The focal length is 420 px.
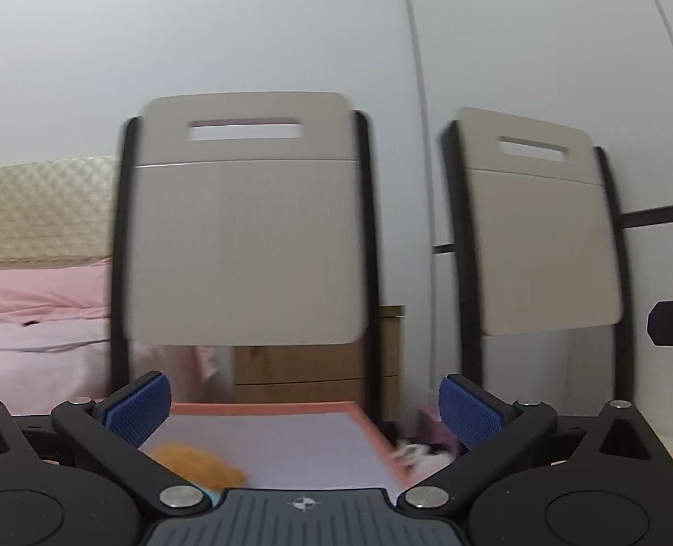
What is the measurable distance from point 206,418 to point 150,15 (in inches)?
60.14

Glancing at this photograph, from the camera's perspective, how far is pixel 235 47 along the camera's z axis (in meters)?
1.314

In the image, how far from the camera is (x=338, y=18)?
1398 mm

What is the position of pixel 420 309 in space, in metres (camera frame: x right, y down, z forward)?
(0.288, 0.124, 1.405)

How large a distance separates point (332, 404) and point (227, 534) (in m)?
0.404

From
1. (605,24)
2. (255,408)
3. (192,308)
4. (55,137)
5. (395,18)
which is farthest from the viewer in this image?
(395,18)

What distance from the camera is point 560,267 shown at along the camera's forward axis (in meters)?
0.549

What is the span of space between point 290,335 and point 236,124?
0.284 m

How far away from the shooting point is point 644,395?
523 millimetres

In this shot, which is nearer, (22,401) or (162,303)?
(22,401)

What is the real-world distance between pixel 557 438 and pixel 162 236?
0.479 m

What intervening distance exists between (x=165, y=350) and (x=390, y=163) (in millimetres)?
986

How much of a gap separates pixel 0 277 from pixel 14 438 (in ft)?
3.277

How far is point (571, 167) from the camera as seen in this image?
1.921ft

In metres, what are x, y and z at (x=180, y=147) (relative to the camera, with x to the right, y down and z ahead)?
(-0.198, -0.163, 0.495)

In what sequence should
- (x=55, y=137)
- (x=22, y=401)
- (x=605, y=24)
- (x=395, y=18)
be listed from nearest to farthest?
(x=22, y=401) < (x=605, y=24) < (x=55, y=137) < (x=395, y=18)

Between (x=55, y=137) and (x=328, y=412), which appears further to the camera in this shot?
(x=55, y=137)

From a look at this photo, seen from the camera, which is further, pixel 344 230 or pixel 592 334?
pixel 592 334

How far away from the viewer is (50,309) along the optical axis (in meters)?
0.729

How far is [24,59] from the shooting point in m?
1.138

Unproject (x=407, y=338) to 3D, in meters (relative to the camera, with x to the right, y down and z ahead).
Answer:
(0.241, 0.221, 1.389)

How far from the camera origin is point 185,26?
4.205 feet

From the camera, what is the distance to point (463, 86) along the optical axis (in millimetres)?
1136
